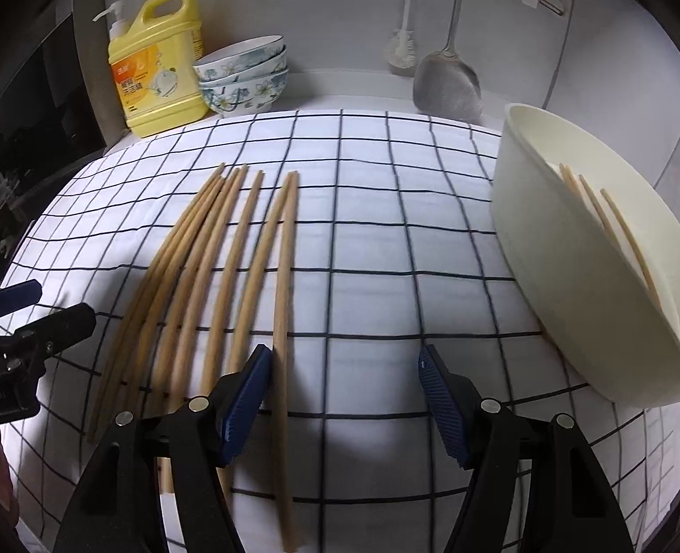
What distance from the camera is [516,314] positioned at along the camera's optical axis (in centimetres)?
13.8

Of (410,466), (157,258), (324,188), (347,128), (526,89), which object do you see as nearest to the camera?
(410,466)

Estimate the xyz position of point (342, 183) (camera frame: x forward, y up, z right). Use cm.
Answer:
(19.9, 7.0, 0.2)

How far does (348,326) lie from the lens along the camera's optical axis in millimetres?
133

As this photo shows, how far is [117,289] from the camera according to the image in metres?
0.141

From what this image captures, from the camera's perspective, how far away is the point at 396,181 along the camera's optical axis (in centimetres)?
20.5

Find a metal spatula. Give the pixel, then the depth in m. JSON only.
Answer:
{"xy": [447, 86], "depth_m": 0.258}

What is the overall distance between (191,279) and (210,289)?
16 millimetres

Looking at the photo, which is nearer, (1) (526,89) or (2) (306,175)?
(2) (306,175)

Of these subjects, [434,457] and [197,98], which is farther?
[197,98]

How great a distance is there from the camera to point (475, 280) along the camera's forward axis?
0.496 ft

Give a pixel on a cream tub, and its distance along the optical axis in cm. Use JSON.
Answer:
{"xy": [580, 295], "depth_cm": 9.0}

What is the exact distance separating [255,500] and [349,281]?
120 mm

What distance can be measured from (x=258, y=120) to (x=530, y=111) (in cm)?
27.6

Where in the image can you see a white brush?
(403,51)

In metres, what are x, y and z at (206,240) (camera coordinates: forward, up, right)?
(0.164, 0.024, -0.088)

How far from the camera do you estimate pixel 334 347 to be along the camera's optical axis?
0.126 meters

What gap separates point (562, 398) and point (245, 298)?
189 millimetres

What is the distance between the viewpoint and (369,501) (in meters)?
0.084

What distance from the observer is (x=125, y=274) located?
0.148m
